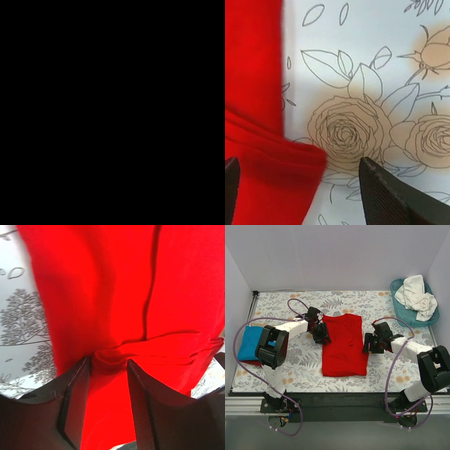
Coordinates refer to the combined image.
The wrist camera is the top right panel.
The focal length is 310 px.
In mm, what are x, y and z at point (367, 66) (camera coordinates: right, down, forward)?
(13, -20, 138)

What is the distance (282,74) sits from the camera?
14.8cm

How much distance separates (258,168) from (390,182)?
0.077 meters

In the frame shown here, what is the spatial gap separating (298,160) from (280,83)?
1.58 inches

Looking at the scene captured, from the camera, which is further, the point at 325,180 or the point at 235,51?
the point at 325,180

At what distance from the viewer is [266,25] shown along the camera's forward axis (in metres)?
0.135

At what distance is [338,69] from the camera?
141 millimetres

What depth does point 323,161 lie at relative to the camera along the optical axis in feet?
0.516

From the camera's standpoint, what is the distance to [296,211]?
0.166 meters

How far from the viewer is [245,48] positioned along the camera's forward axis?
13.9 centimetres

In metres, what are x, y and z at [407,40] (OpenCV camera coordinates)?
(0.028, -0.029, 0.130)

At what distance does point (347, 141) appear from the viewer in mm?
152

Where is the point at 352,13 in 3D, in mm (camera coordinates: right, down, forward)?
(6, -41, 132)

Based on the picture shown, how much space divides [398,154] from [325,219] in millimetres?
58

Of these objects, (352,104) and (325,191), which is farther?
(325,191)

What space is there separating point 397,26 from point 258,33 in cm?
5.9

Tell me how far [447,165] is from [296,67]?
0.081 m

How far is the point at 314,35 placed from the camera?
138 mm

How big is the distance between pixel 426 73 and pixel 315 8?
2.12 inches

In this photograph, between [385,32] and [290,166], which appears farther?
[290,166]

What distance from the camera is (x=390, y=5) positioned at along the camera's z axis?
0.127 meters
